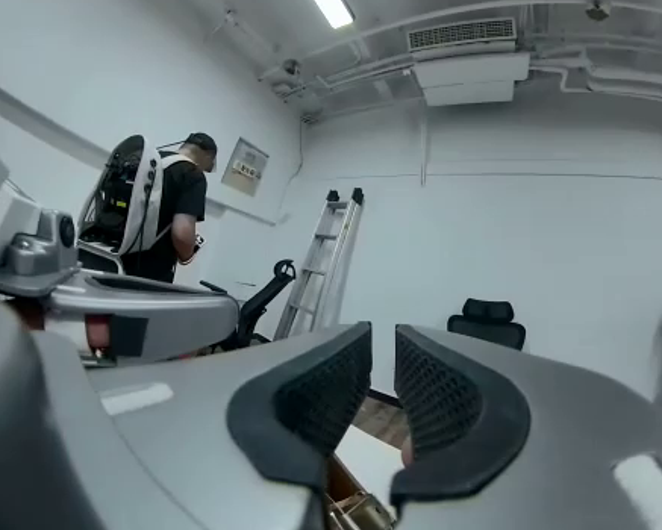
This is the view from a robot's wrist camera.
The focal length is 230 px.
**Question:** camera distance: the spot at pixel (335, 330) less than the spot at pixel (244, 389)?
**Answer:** Nope.

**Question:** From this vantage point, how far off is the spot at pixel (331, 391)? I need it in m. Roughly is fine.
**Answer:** 0.09 m.

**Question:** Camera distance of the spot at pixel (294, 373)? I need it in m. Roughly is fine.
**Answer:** 0.07 m.

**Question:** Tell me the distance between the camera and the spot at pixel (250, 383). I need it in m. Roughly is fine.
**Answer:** 0.06 m.

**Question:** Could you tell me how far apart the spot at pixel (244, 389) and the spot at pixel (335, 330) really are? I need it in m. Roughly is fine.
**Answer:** 0.05 m.

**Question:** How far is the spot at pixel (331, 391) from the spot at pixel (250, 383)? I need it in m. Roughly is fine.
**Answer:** 0.03 m.

